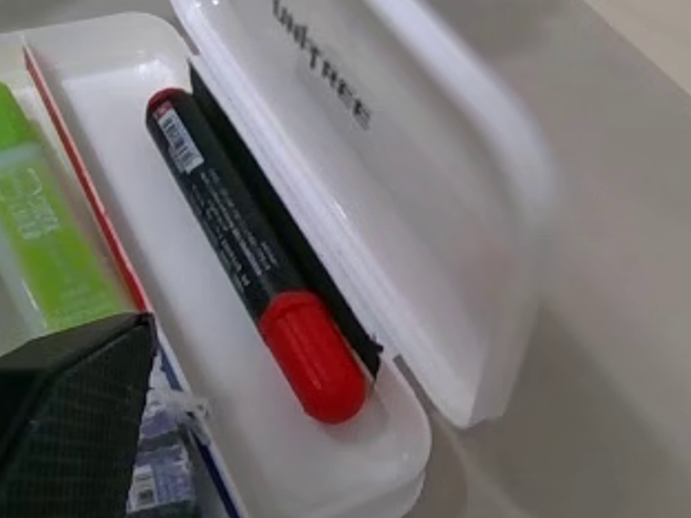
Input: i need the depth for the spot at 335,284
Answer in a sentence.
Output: From the lens, the spot at 335,284 is about 0.224 m away.
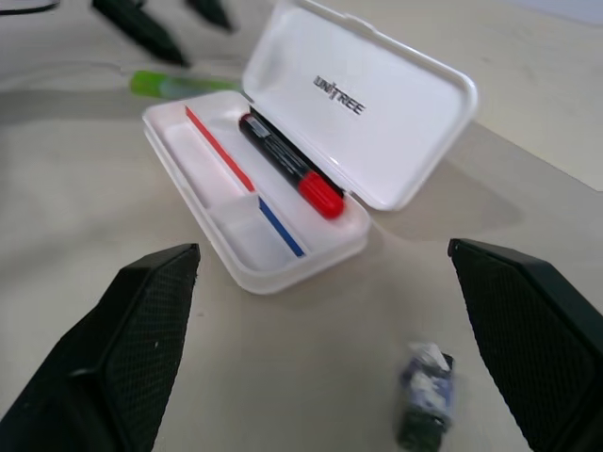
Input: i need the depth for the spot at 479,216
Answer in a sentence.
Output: From the lens, the spot at 479,216 is about 0.250 m away.
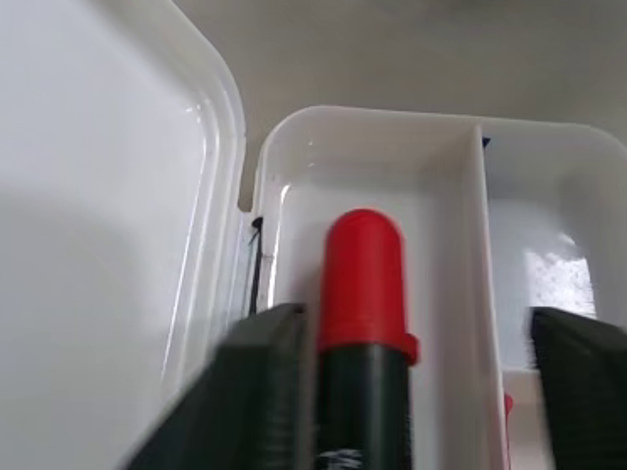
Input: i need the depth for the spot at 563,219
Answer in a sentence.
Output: From the lens, the spot at 563,219 is about 0.150 m away.
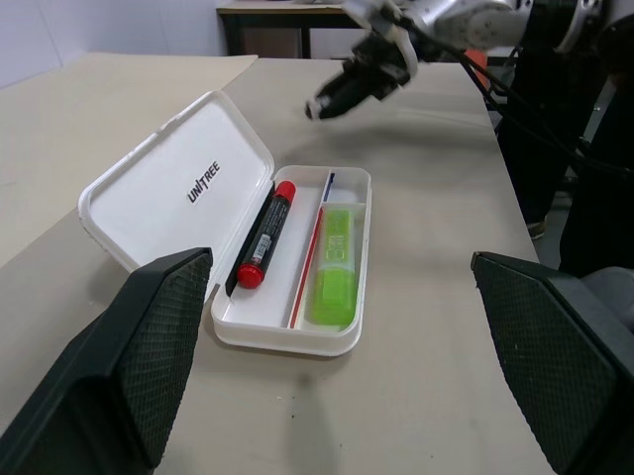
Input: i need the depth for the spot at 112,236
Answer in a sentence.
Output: From the lens, the spot at 112,236 is about 0.190 m away.
